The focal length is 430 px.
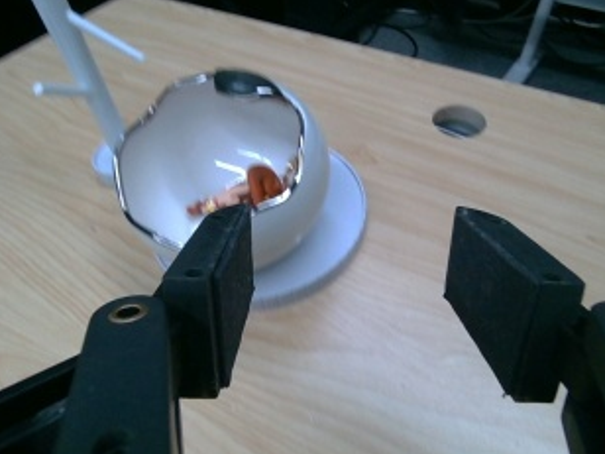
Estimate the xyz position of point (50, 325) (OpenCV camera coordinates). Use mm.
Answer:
(-174, 68, 299)

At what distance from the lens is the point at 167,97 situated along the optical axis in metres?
0.290

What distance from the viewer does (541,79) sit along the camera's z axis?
1494 mm

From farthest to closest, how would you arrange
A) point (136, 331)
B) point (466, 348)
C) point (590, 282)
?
point (590, 282) → point (466, 348) → point (136, 331)

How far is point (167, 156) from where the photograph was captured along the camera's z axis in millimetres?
309

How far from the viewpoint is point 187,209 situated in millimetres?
319

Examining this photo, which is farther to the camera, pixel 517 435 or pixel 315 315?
pixel 315 315

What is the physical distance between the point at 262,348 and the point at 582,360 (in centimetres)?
22.7

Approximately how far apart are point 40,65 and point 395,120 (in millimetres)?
443

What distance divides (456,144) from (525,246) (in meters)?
0.324

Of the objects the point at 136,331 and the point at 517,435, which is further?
the point at 517,435

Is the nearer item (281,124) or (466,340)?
(466,340)

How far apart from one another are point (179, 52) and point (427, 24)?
155.1 centimetres

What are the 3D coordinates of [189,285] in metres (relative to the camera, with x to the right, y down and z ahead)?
(-0.019, 0.010, 0.071)

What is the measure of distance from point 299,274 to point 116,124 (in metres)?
0.205

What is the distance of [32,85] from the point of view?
1.656 ft

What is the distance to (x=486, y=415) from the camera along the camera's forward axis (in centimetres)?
23.7

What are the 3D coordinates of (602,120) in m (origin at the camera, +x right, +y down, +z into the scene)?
(0.278, -0.098, 0.384)

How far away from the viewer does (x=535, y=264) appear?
7.4 cm

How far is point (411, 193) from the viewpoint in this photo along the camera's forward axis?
347mm

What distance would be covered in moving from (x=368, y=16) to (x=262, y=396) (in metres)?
1.785

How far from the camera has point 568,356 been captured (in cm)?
6.9

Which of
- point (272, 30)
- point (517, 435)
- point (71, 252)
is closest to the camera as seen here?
point (517, 435)
